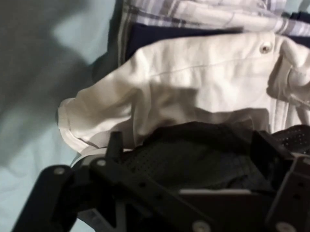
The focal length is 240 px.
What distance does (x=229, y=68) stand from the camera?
0.764 ft

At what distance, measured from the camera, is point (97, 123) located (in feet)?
0.781

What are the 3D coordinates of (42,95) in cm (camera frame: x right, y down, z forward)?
(-12.6, -2.2, 25.9)

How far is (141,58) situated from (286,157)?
14.5 cm

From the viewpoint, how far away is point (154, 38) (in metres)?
0.230

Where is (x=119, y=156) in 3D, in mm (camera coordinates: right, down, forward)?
(-19, 22, 128)

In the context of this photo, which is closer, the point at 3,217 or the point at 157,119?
the point at 157,119

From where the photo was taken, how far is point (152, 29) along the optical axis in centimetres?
23.2

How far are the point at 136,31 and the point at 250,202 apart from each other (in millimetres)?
191

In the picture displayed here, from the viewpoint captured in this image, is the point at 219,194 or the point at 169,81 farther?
the point at 169,81

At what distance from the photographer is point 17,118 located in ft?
0.837

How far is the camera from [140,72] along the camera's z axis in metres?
0.224

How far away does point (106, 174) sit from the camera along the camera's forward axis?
0.105 meters

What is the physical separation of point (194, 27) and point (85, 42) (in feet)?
0.388

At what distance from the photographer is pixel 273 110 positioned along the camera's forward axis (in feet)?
0.826

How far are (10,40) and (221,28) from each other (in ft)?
0.702

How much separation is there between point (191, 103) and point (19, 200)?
23.4cm

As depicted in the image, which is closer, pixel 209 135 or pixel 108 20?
pixel 209 135

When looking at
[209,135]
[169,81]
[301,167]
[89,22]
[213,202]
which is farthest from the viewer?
[89,22]

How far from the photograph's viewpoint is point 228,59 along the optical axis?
23.0cm

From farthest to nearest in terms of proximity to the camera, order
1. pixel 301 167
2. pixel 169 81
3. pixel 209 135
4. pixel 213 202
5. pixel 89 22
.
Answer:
pixel 89 22
pixel 169 81
pixel 209 135
pixel 301 167
pixel 213 202

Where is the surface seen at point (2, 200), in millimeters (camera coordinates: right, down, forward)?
(-180, 101, 273)

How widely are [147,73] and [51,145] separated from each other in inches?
5.82
